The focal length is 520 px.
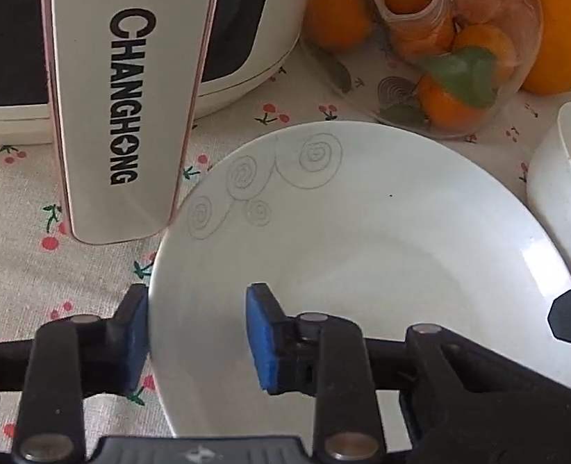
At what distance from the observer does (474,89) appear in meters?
0.234

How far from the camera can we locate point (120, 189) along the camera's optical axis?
0.128m

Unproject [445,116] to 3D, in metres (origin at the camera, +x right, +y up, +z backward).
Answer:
(0.081, 0.055, -0.246)

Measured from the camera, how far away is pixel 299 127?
7.61 inches

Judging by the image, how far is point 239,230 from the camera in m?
0.182

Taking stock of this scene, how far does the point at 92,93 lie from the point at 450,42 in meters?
0.190

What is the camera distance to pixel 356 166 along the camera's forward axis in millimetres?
207

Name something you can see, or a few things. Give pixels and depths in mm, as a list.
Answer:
- plate [377,258]: 205 mm

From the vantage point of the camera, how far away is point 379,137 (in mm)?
207

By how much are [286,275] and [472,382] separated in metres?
0.107

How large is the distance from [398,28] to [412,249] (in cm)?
9.1

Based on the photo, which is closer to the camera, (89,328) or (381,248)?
(89,328)

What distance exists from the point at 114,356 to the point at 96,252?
8.7cm

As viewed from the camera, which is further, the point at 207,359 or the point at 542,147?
the point at 542,147

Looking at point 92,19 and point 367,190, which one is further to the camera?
point 367,190

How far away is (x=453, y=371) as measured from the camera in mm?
85

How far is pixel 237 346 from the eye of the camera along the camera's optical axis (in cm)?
16.6

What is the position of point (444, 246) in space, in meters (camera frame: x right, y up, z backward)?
(0.068, -0.007, -0.212)
